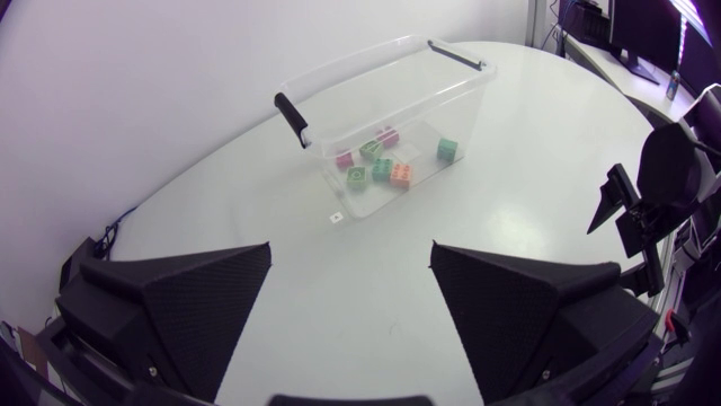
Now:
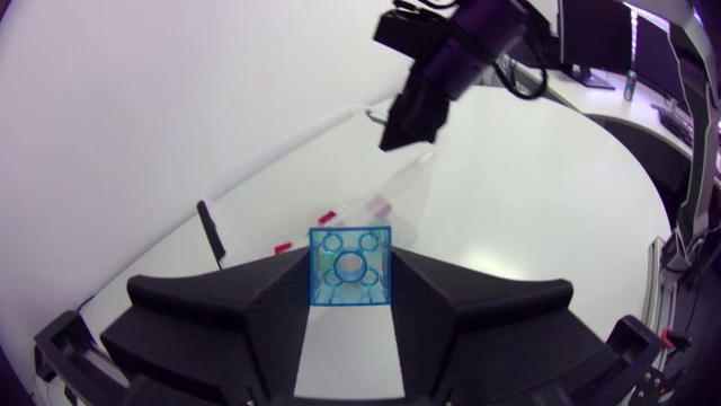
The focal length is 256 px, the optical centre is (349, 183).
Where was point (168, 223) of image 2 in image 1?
[225, 137]
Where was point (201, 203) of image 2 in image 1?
[279, 95]
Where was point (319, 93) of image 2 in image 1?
[380, 30]
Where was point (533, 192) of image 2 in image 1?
[569, 145]
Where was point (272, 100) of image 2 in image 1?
[336, 32]
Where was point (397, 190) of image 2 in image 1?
[455, 97]
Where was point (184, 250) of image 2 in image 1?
[240, 159]
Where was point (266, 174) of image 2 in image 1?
[337, 83]
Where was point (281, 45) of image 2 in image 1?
out of view
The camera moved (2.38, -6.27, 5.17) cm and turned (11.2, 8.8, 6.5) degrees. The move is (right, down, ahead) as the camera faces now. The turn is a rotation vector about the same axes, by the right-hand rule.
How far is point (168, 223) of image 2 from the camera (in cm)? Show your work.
Match in image 1: (225, 137)
Lens distortion: too large to triangulate
Depth ≈ 50.4 cm
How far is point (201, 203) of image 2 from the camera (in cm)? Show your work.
Match in image 1: (279, 95)
Lens distortion: too large to triangulate
Depth ≈ 26.5 cm
